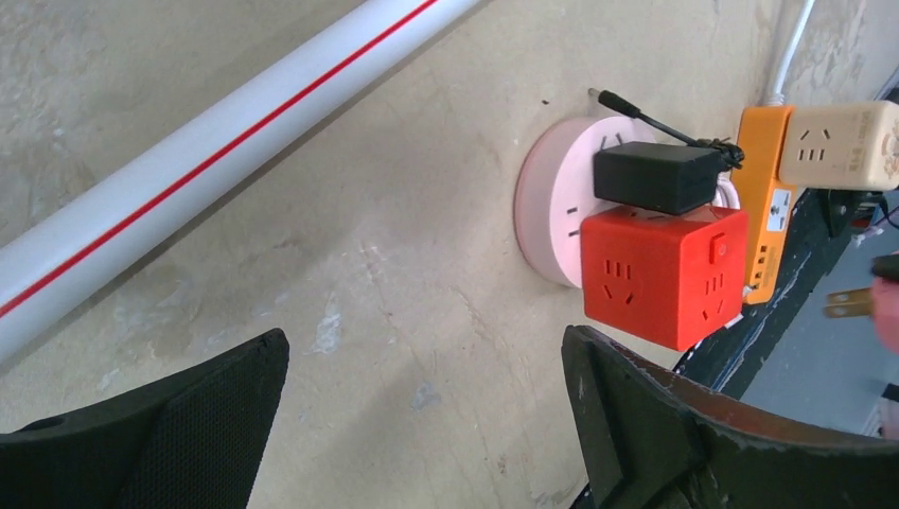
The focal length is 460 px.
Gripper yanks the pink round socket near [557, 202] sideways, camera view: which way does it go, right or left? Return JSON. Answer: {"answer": "left"}
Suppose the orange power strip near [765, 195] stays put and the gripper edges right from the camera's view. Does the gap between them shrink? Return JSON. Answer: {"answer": "yes"}
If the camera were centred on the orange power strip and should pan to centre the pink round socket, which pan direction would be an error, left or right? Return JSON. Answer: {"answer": "right"}
